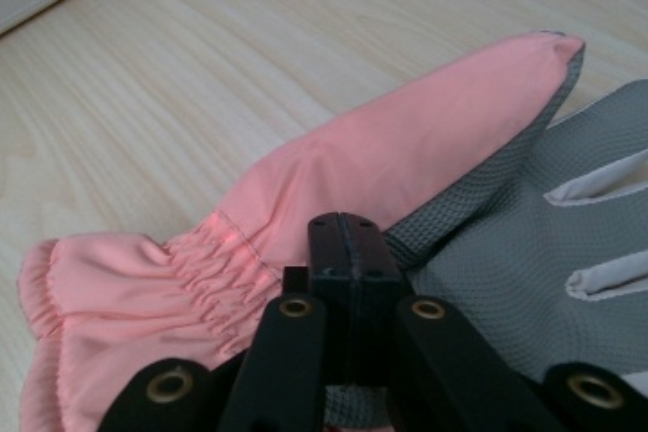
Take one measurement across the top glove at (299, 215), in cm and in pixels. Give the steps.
Actual size ≈ 12.6 cm
Endpoints: (37, 352), (565, 77)
Apparent size = √((565 - 37)² + (352 - 77)²) = 595 px
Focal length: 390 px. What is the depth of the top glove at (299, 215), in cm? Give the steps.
Distance from the camera = focal length × actual size / apparent size = 390 × 12.6 / 595 = 8.3 cm
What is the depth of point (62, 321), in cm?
8.3
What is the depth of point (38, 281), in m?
0.085
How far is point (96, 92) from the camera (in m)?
0.195
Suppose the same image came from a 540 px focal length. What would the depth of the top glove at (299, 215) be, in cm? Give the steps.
Distance from the camera = focal length × actual size / apparent size = 540 × 12.6 / 595 = 11.4 cm
